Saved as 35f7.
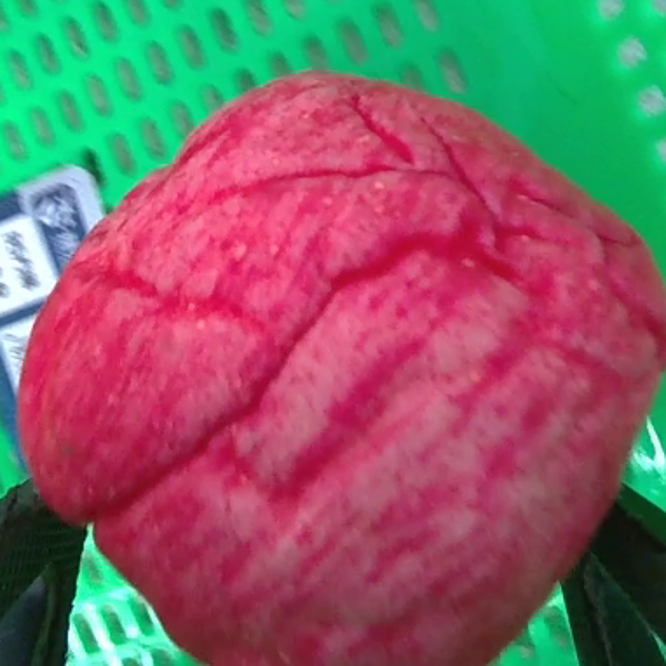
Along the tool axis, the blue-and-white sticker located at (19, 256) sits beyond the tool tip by 47 millimetres.
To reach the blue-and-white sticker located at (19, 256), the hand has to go left.
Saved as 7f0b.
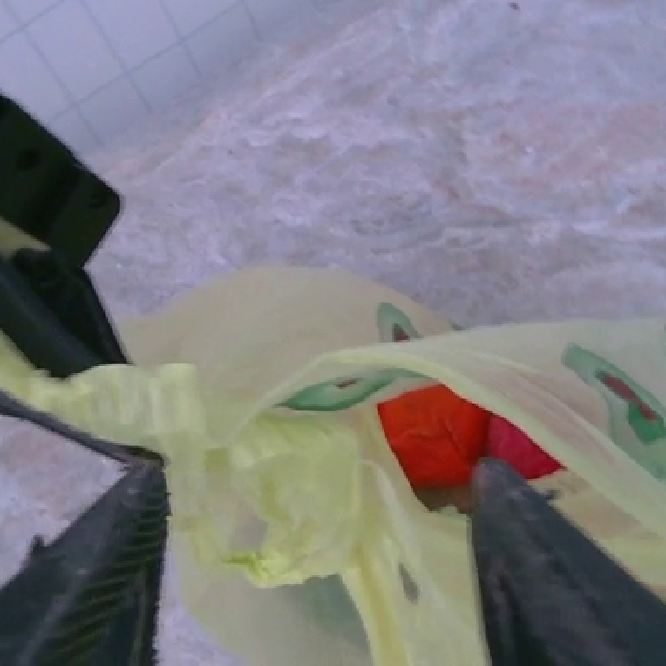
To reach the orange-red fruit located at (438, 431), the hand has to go right.
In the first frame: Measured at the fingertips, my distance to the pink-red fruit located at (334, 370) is 39 millimetres.
